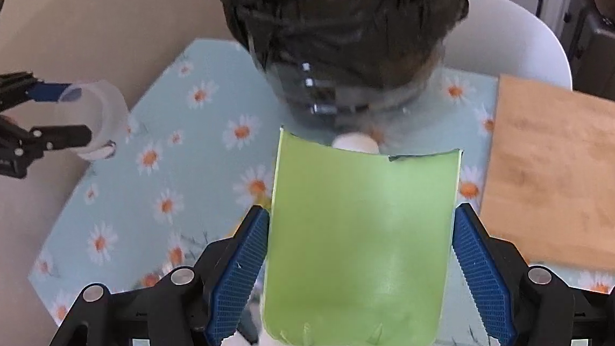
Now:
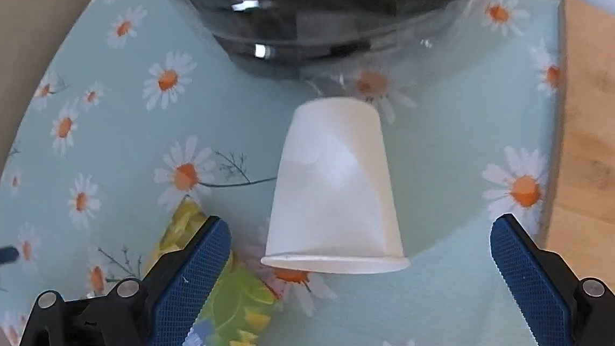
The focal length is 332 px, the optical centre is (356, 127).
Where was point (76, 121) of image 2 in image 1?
[161, 154]
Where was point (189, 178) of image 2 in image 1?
[259, 189]
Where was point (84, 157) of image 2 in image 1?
[170, 178]
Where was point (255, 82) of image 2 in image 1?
[307, 131]
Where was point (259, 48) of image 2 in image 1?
[314, 106]
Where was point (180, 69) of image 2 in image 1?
[251, 125]
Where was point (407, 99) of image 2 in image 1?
[395, 143]
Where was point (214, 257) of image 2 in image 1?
on the gripper
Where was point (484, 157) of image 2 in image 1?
hidden
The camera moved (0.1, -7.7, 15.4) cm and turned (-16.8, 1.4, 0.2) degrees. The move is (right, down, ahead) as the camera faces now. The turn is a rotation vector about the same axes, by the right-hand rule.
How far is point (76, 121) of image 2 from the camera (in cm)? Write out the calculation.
Same point in image 1: (161, 154)
Lens distortion: too large to triangulate
Depth by eye: about 26.2 cm
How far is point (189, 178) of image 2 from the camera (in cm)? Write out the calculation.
Same point in image 1: (259, 189)
Lens distortion: too large to triangulate
Depth by eye: about 22.4 cm
